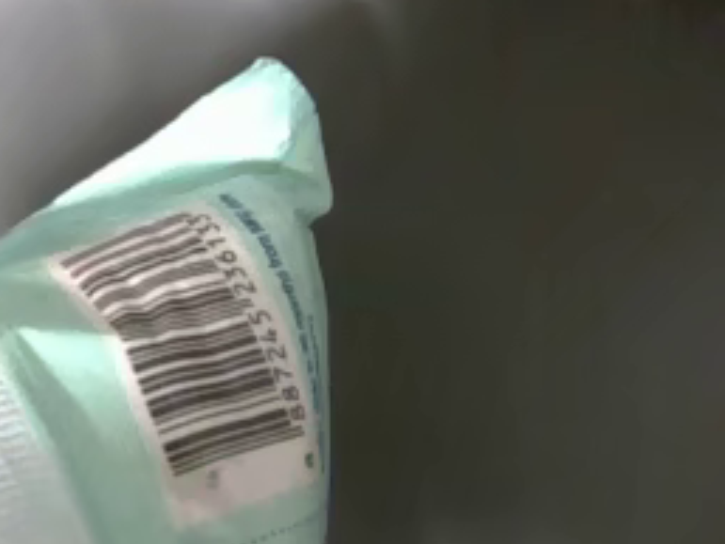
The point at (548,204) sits 13.8 centimetres from the camera.
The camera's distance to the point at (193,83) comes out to 13.8 centimetres.
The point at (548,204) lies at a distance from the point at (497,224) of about 0.7 centimetres.
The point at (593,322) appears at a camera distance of 13.6 centimetres.
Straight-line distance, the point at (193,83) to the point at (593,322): 6.7 centimetres.
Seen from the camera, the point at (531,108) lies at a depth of 13.9 centimetres.
